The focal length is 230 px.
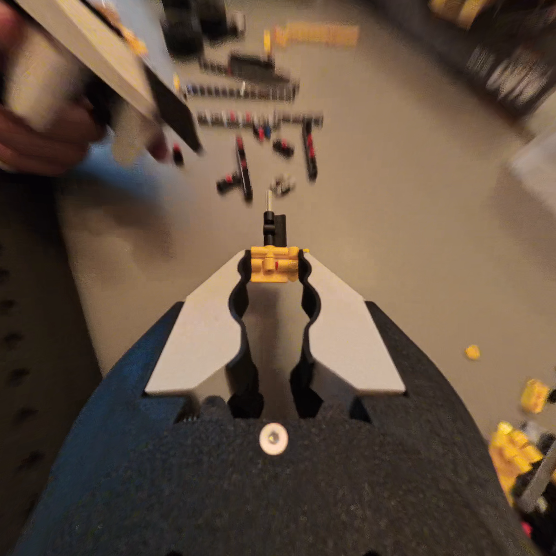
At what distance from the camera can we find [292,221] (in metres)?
0.209

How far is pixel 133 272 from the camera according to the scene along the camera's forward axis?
0.573ft

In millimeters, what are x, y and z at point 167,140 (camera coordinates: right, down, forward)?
(-108, -134, 228)

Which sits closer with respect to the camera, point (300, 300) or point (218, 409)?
point (218, 409)

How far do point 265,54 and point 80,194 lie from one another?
0.283 meters

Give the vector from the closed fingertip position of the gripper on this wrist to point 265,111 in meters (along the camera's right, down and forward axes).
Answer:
(-0.013, -0.170, 0.107)

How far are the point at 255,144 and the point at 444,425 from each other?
260 millimetres

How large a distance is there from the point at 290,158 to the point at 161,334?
21.9 cm

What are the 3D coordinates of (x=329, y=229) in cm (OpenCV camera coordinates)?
(4.7, -4.4, 21.1)

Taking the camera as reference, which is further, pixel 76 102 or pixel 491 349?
pixel 491 349

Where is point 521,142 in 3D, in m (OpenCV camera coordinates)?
(0.302, -0.169, 0.290)

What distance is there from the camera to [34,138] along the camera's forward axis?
14.6 centimetres

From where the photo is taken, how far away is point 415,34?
13.27 inches

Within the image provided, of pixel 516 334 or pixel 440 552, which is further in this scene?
pixel 516 334

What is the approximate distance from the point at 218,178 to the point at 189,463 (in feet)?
0.718

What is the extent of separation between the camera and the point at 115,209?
19.3 cm

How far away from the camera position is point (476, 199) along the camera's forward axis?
0.245 m

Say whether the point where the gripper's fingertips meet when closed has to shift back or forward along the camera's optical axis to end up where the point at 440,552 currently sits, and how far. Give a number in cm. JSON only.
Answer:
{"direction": "back", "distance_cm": 11.6}

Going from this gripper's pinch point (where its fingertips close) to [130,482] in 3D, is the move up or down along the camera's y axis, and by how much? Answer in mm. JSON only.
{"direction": "down", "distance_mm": 53}

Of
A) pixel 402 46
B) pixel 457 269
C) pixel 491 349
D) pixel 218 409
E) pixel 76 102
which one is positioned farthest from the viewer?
pixel 402 46

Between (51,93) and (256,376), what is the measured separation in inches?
7.15

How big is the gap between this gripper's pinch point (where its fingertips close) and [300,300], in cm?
4.8

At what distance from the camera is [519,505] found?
13.7 cm

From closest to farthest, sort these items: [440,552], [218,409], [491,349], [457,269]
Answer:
[440,552], [218,409], [491,349], [457,269]

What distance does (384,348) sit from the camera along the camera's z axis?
0.243 feet

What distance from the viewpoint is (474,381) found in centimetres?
17.3

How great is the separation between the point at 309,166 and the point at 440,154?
0.162 m
